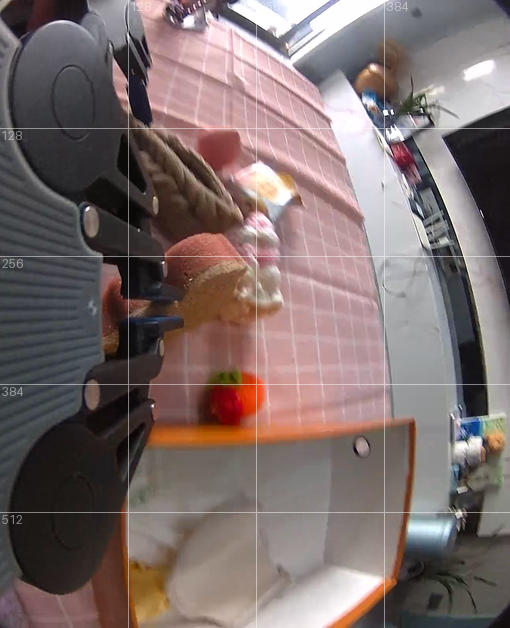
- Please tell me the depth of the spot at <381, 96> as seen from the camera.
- around 1.65 metres
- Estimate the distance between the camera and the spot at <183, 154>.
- around 0.24 metres
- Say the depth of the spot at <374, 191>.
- around 1.52 metres
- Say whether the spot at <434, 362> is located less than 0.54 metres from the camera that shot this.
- no
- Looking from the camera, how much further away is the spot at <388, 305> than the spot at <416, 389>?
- around 0.19 metres
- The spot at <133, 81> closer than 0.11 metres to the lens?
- no
